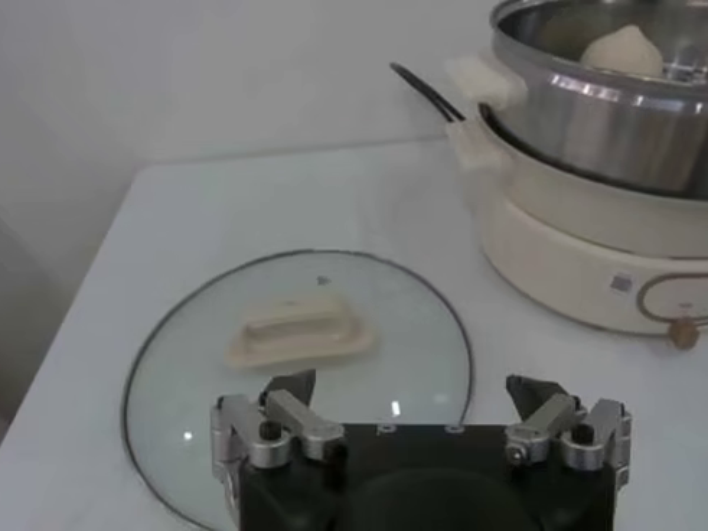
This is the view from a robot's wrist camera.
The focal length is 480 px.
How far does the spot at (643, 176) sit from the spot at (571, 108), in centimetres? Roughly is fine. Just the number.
7
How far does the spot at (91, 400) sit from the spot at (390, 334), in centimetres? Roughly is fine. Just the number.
24
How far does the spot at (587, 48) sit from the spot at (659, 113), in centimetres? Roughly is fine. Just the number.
22
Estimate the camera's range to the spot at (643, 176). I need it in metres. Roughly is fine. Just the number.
0.31
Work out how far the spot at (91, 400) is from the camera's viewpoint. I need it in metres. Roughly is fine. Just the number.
0.37
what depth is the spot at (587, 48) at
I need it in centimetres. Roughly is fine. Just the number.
46
